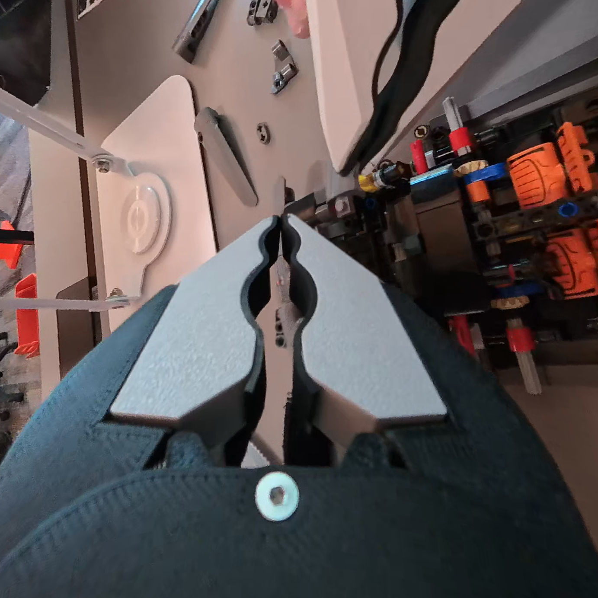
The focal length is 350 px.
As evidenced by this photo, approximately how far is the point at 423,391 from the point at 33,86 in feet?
2.037

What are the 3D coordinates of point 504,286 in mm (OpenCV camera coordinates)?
(75, -6, 133)

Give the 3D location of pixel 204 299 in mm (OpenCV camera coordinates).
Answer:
(-25, -1, 89)

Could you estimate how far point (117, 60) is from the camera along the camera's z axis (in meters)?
0.333

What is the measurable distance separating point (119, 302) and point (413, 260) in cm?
25.4

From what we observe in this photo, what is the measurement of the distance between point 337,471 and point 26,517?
0.046 m

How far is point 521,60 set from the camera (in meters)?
0.144

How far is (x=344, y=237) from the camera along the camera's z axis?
0.160 metres

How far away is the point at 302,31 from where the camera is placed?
0.371 feet

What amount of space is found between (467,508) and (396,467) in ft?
0.040

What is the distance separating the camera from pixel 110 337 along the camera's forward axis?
0.079m

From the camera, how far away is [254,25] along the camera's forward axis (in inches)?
8.85

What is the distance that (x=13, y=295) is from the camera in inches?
109.87

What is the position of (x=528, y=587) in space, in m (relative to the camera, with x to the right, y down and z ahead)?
(0.027, 0.033, 0.048)

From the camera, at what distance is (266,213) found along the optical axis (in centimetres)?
23.0

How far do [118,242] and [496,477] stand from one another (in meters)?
0.353

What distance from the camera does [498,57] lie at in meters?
0.149
